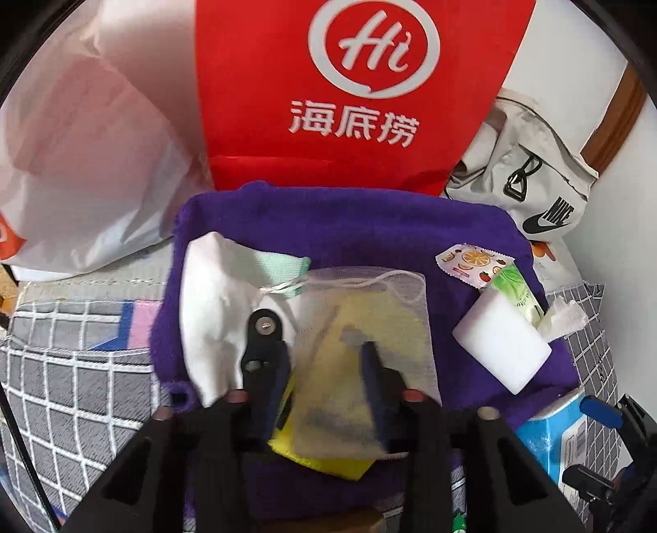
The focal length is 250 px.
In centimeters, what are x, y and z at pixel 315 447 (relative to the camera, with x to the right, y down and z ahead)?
(-0.4, 7.3, 9.7)

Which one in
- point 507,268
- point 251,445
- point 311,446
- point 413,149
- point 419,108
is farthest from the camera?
point 507,268

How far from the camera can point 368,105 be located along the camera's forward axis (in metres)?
0.14

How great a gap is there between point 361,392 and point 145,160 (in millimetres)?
200

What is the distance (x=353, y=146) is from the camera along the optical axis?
172mm

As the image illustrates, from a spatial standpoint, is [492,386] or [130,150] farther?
[492,386]

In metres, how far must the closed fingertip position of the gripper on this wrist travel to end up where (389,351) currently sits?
0.04

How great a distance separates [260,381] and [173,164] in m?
0.18

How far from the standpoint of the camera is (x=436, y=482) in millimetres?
41

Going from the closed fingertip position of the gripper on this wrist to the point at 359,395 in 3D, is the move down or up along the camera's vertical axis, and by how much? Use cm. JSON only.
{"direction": "down", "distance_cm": 2.0}

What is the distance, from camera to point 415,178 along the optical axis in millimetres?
206

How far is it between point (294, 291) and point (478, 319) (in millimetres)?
132

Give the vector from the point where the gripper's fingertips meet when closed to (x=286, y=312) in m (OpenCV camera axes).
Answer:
(-0.022, -0.019, 0.015)

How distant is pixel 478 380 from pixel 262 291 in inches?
6.98

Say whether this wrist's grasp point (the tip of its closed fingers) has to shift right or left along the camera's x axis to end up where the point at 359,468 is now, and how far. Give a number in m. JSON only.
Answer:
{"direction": "right", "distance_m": 0.019}

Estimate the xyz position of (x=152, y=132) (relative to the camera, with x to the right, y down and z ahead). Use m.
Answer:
(-0.120, -0.107, 0.121)

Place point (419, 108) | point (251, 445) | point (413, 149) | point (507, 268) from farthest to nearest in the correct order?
point (507, 268) > point (413, 149) > point (419, 108) > point (251, 445)

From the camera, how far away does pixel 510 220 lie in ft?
0.75

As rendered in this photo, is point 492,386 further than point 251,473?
Yes

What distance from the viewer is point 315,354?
0.12 meters

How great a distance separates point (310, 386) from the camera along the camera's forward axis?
11.3 cm

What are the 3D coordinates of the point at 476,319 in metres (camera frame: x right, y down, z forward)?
(0.111, 0.025, 0.158)

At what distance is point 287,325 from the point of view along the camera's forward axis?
0.469 feet

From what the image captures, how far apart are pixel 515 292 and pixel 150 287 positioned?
12.46 inches

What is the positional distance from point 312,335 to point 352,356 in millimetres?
23

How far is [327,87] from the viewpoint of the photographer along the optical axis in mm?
127

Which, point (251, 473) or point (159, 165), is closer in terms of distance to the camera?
point (251, 473)
